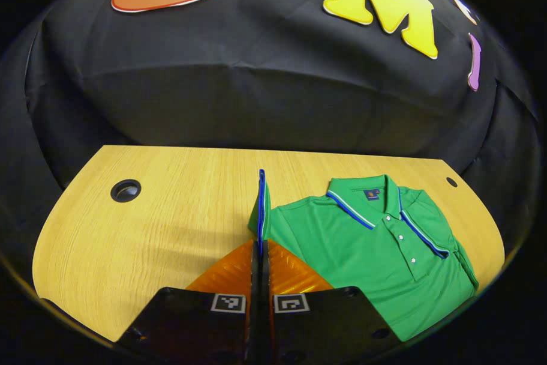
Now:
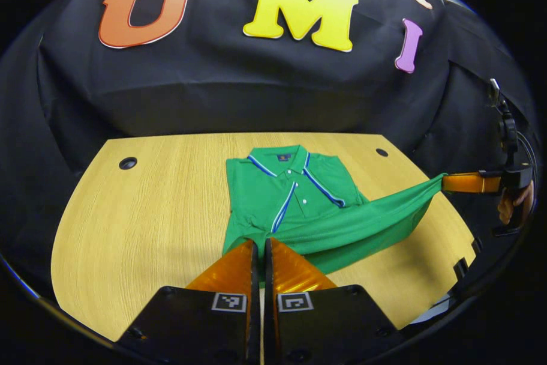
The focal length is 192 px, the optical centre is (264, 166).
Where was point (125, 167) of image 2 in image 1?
[120, 196]
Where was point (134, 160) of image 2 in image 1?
[136, 185]
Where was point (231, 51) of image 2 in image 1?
[304, 30]
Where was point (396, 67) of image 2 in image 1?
[468, 84]
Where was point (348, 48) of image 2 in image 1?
[434, 56]
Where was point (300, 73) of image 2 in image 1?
[387, 77]
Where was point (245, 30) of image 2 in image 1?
[326, 6]
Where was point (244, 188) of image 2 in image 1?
[336, 251]
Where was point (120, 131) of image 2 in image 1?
[122, 134]
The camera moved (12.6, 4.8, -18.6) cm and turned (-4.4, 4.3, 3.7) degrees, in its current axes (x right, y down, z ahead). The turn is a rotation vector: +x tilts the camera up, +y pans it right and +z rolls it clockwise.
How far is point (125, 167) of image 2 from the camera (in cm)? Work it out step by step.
Same point in image 1: (120, 196)
Lens distortion: too large to triangulate
Depth by eye ≈ 41.1 cm
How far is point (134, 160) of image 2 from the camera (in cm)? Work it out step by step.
Same point in image 1: (136, 185)
Lens distortion: too large to triangulate
Depth by eye ≈ 43.6 cm
